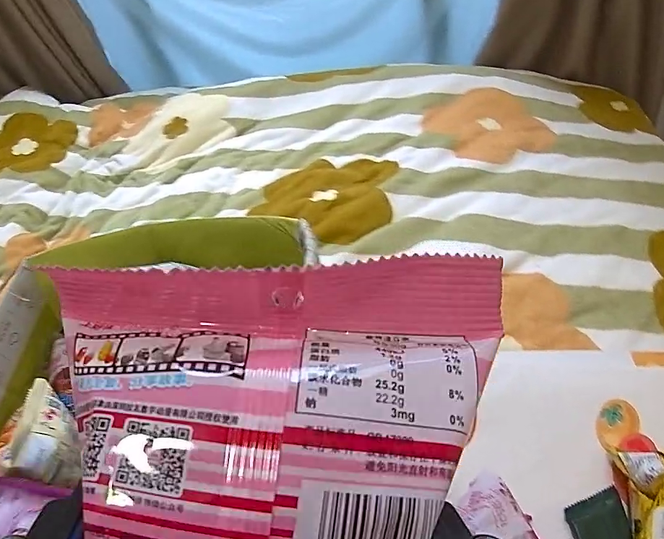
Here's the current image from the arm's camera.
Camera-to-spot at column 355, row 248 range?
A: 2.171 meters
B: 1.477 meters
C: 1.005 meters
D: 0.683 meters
D: 0.683 meters
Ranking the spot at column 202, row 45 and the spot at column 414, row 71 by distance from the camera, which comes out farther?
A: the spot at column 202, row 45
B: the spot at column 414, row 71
A: the spot at column 202, row 45
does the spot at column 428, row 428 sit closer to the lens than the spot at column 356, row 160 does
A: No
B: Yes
B: Yes
